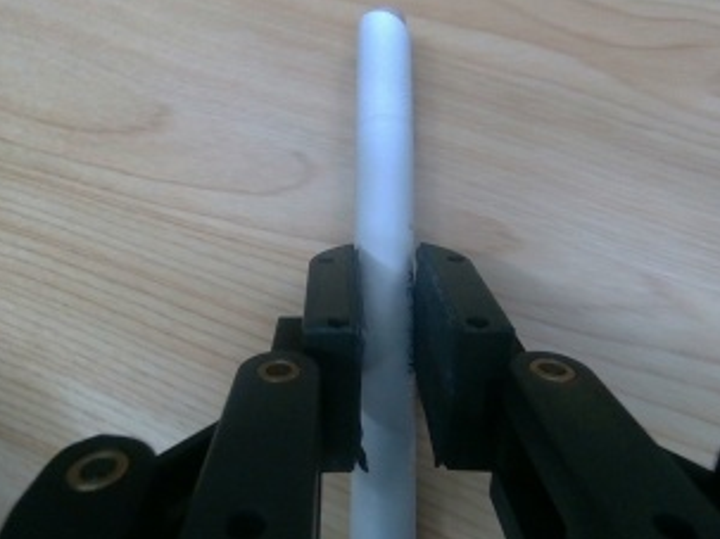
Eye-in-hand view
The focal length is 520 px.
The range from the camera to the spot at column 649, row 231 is 0.119 metres.
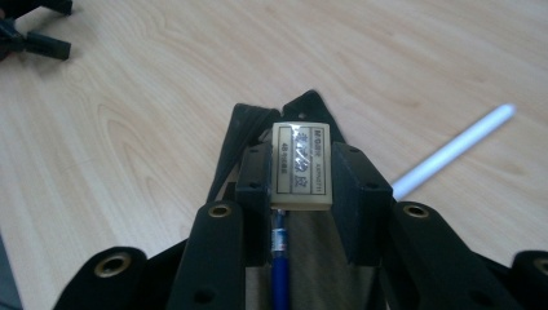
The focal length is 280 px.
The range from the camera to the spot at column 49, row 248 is 0.232 metres.
